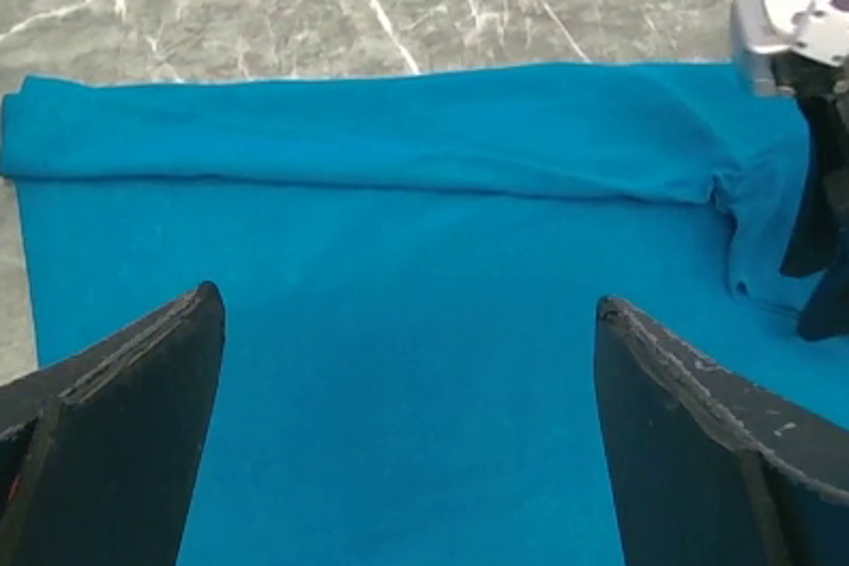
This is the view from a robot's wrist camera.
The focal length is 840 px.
(1) does the cloth at pixel (401, 552) fall within 58 centimeters of gripper tips
Solution: yes
